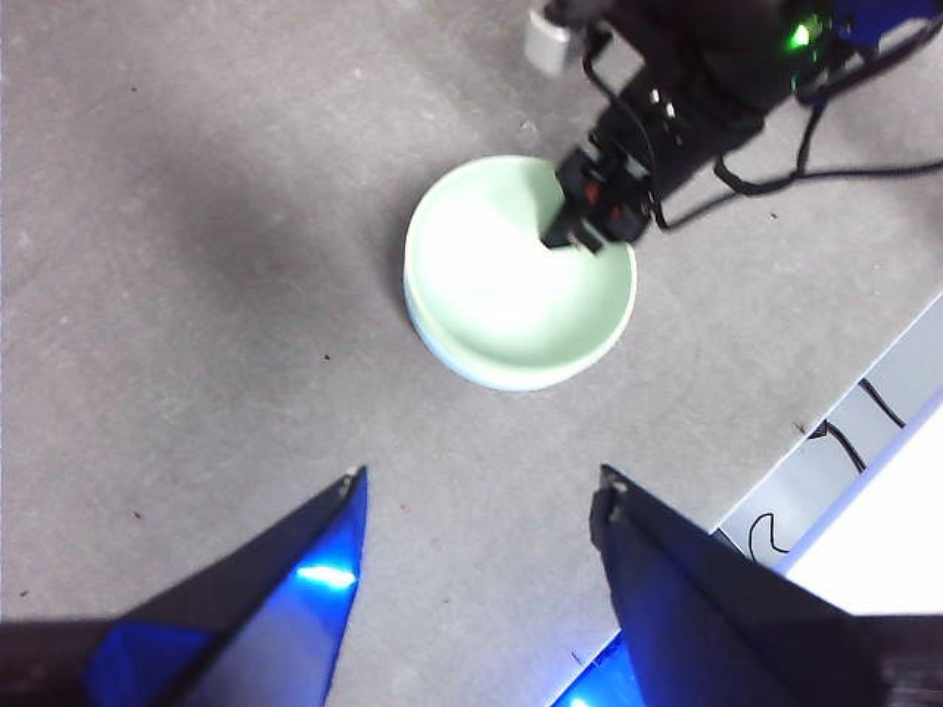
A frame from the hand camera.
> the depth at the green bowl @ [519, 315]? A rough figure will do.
443 millimeters
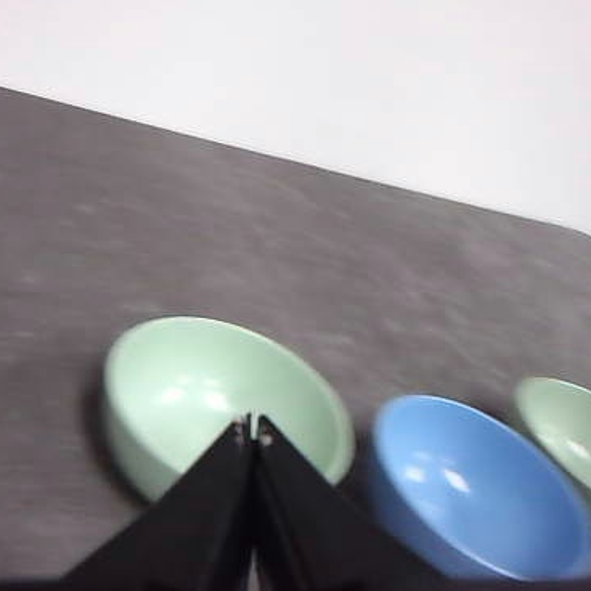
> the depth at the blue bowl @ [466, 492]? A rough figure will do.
473 millimeters
